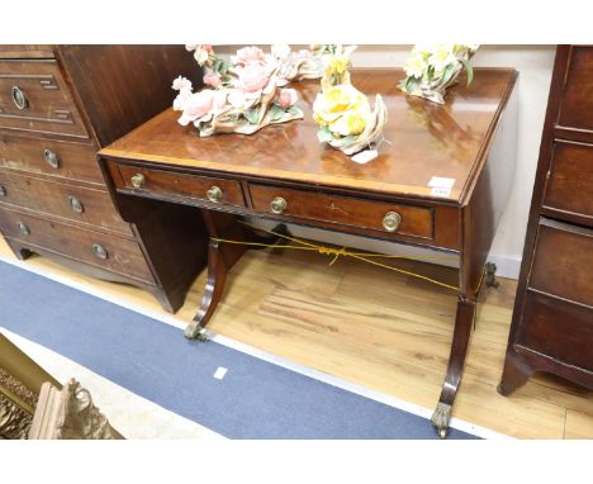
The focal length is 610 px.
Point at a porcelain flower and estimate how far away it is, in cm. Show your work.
Position in the image: (338, 103)
Opposite edges: (313, 110), (365, 96)
Size in pixels = √((365 - 313)² + (110 - 96)²) = 54 px
Real size ≈ 12.2 cm
Distance = focal length · real size / size in pixels = 610 · 12.2 / 54 = 137.8 cm
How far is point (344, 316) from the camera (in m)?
2.113
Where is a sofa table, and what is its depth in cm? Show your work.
Position in the image: (335, 190)
Opposite edges: (107, 175), (510, 186)
Size in pixels = √((510 - 107)² + (186 - 175)²) = 403 px
Real size ≈ 97.7 cm
Distance = focal length · real size / size in pixels = 610 · 97.7 / 403 = 147.9 cm
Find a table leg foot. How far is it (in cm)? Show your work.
Position in the image: (455, 365)
Opposite edges: (440, 436), (469, 300)
Size in pixels = √((469 - 440)² + (436 - 300)²) = 139 px
Real size ≈ 39.0 cm
Distance = focal length · real size / size in pixels = 610 · 39.0 / 139 = 171.2 cm
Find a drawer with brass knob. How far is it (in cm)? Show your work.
Position in the image: (345, 210)
Opposite edges: (251, 195), (432, 224)
Size in pixels = √((432 - 251)² + (224 - 195)²) = 183 px
Real size ≈ 42.3 cm
Distance = focal length · real size / size in pixels = 610 · 42.3 / 183 = 141.0 cm
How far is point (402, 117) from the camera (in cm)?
152.7
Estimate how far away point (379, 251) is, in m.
2.303
